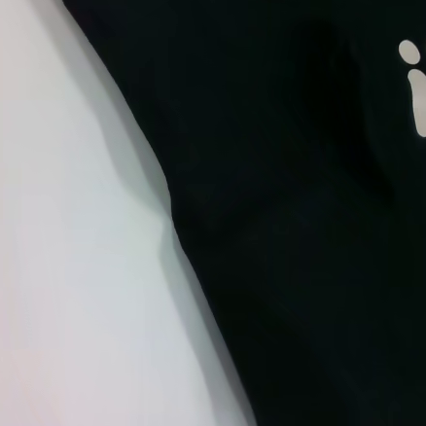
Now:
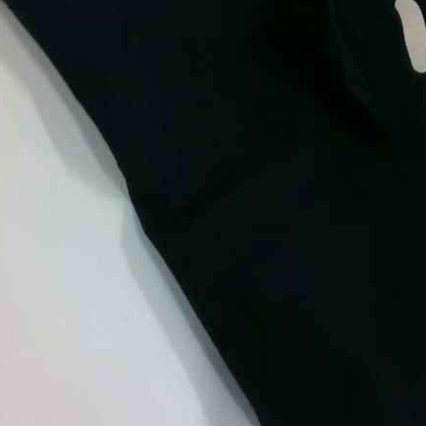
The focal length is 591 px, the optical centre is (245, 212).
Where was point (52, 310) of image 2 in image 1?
[97, 304]
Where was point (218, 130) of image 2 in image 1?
[251, 167]
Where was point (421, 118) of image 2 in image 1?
[420, 176]
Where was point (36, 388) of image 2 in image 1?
[78, 370]
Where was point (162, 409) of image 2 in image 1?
[180, 401]
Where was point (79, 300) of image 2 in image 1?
[120, 298]
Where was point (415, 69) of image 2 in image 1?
[419, 133]
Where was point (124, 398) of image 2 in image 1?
[149, 387]
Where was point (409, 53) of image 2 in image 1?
[415, 120]
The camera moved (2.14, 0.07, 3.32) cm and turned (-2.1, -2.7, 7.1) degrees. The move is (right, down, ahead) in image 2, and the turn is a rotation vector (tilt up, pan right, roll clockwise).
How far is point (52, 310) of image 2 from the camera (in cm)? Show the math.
Match in image 1: (97, 304)
Lens distortion: small
Without the rotation = (97, 304) rotated by (2.1, 2.7, -7.1) degrees = (138, 297)
Disparity in x = 138 - 52 = 86 px
Pixels from centre = 138 - 245 = -107 px
Depth = (focal length * move right - pixels from centre * move ahead) / disparity = (591 * 2.14 - (-107) * 3.32) / 86 = (1264.74 - (-355.24)) / 86 = 1619.98 / 86 = 18.8 cm
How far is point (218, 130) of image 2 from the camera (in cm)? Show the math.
Match in image 1: (251, 167)
Lens distortion: small
Without the rotation = (251, 167) rotated by (2.1, 2.7, -7.1) degrees = (272, 143)
Disparity in x = 272 - 218 = 54 px
Pixels from centre = 272 - 245 = 27 px
Depth = (focal length * move right - pixels from centre * move ahead) / disparity = (591 * 2.14 - 27 * 3.32) / 54 = (1264.74 - 89.64) / 54 = 1175.1 / 54 = 21.8 cm
